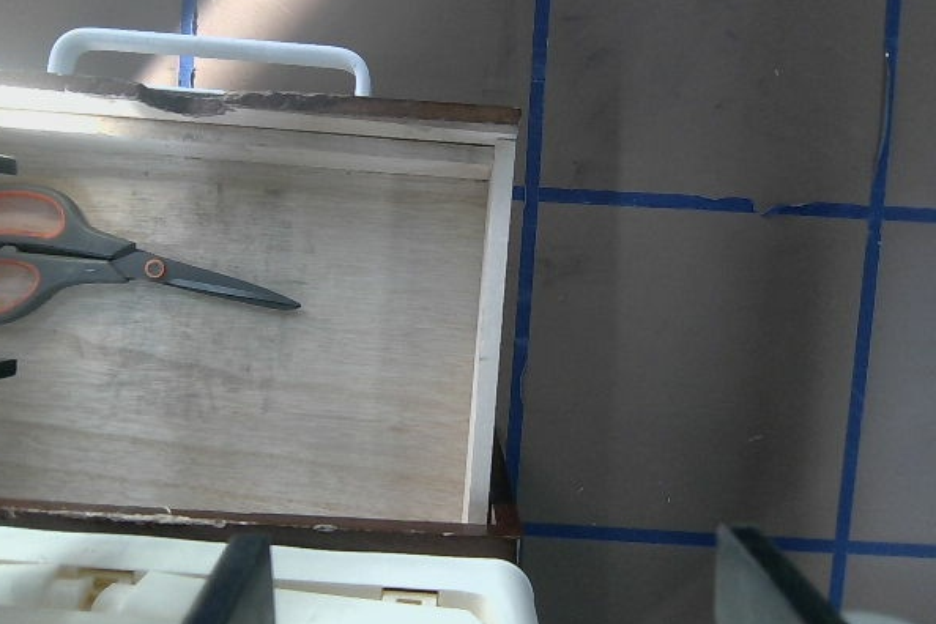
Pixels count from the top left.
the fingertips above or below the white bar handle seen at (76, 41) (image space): Below.
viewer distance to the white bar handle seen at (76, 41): 36.9 centimeters.
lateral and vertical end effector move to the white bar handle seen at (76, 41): Left: 19.5 centimeters and up: 15.6 centimeters.
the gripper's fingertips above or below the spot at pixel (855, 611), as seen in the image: Above.
